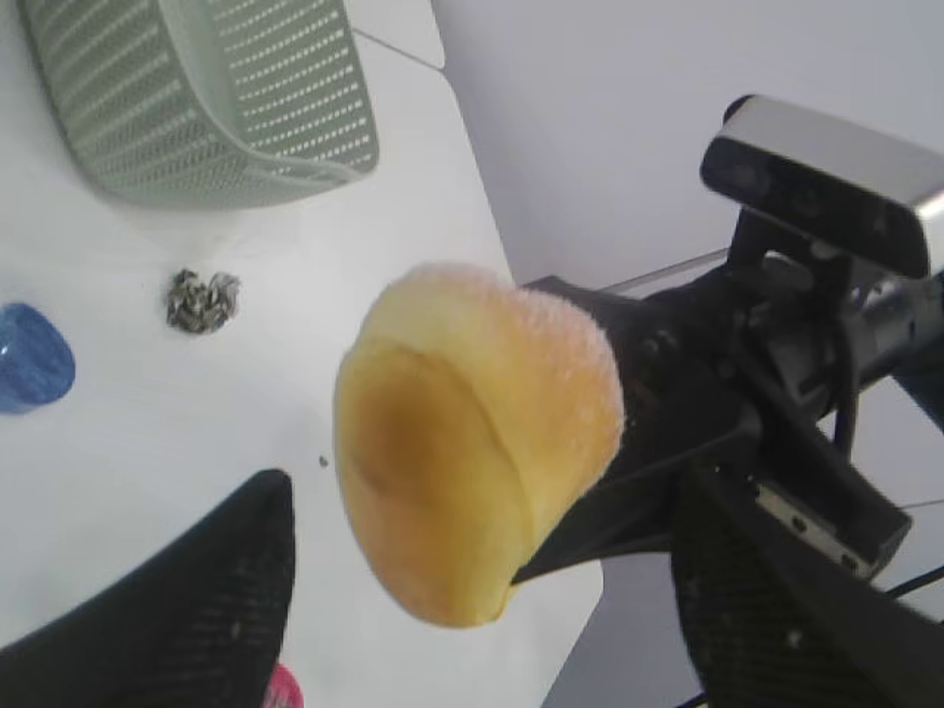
Operator: Before grasping, in my camera's picture, do I need to go up or down to point straight at the bread? Tell me briefly.
Robot: Up, in its own frame.
Operator: Teleop check — nudging the hand 47mm forward, would it still be short of the bread? Return a boolean.
Robot: False
Operator: lateral offset of the bread from the end effector's fingertips. A rough figure will do. Tell me briefly.
Robot: It's 1mm left.
